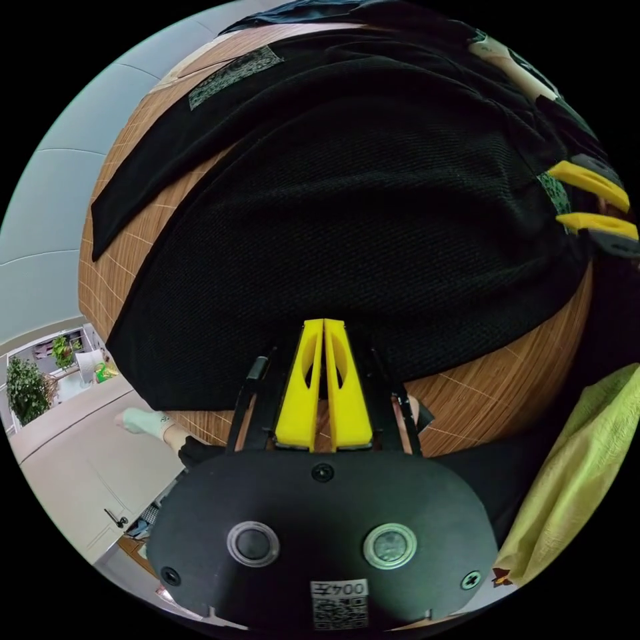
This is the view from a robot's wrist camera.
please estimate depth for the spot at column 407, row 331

25 centimetres

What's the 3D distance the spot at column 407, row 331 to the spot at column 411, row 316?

2 centimetres

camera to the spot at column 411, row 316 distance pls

25 centimetres

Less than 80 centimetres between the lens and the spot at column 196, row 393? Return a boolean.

True

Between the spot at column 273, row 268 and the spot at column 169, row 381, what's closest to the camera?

The spot at column 273, row 268

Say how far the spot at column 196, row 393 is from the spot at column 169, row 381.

11 centimetres

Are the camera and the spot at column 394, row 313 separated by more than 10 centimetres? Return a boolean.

True

